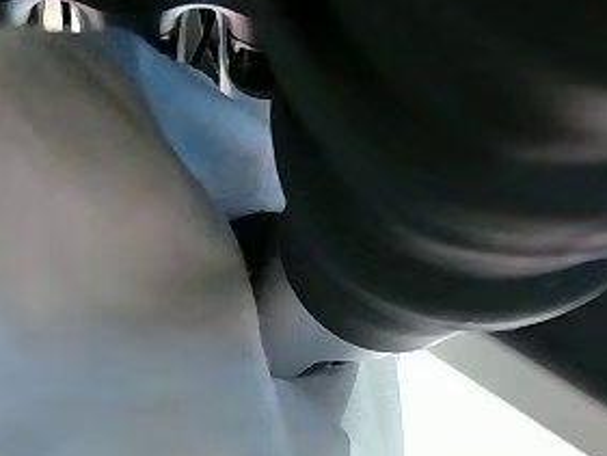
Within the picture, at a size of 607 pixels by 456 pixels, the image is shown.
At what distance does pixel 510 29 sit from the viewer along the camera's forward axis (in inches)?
2.53

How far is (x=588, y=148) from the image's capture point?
0.229ft

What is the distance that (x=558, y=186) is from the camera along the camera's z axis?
7.4 centimetres

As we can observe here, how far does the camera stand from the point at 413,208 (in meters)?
0.082

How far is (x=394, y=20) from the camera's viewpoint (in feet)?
0.227
